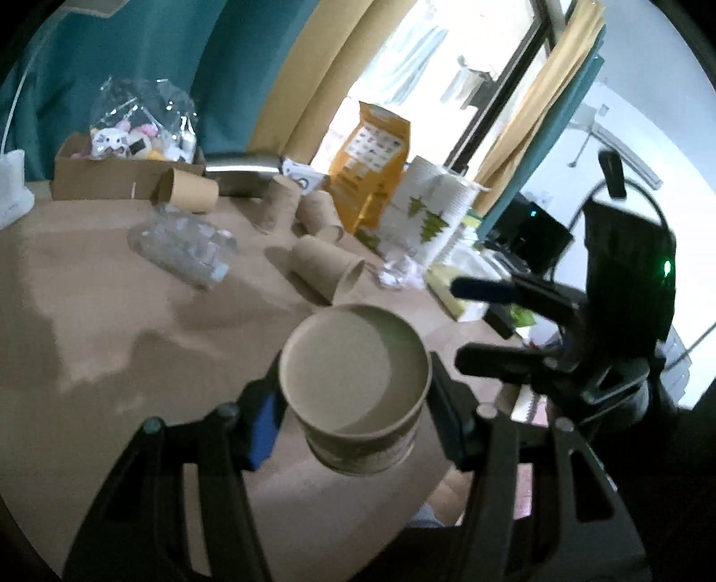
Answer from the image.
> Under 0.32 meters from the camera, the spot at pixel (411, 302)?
no
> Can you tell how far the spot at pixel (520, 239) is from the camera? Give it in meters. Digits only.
1.95
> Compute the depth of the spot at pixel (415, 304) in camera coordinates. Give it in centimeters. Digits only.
47
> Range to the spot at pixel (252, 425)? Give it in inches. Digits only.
3
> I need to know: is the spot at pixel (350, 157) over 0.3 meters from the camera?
yes
